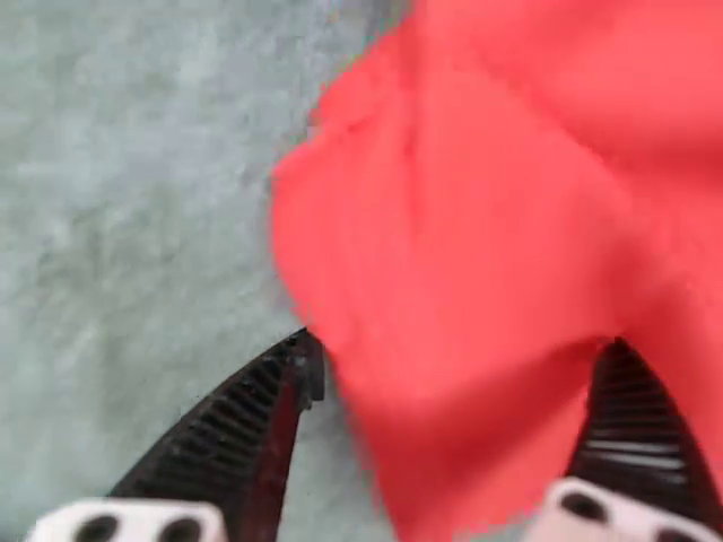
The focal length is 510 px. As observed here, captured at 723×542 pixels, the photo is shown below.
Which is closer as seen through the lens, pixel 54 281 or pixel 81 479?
pixel 54 281

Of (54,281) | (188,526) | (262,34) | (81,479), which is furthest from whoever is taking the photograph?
(81,479)

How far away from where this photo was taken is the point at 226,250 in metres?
0.13

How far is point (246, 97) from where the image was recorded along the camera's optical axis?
10.9 centimetres

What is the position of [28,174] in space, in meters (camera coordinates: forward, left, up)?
(0.118, 0.075, 0.020)

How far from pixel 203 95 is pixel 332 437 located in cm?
10.1

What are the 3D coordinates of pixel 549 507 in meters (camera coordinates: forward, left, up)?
(0.074, -0.028, -0.035)

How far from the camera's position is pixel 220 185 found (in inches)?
4.65

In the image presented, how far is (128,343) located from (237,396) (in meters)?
0.05

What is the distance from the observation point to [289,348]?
0.12 m

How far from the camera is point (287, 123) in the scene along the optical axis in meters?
0.11

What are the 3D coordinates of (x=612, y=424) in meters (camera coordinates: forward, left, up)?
(0.096, -0.048, -0.030)

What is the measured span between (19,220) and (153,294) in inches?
1.38

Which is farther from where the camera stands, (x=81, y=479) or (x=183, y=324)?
(x=81, y=479)

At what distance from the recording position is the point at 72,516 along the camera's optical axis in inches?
2.81

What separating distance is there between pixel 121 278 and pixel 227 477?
68 mm

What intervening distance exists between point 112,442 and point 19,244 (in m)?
0.07

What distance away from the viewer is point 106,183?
119 mm

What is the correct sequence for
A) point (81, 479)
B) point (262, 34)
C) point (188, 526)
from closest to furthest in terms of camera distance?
point (188, 526) < point (262, 34) < point (81, 479)

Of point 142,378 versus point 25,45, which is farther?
point 142,378

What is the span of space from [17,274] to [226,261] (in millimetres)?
54

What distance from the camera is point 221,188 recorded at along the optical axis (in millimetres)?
119

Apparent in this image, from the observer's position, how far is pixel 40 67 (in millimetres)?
107
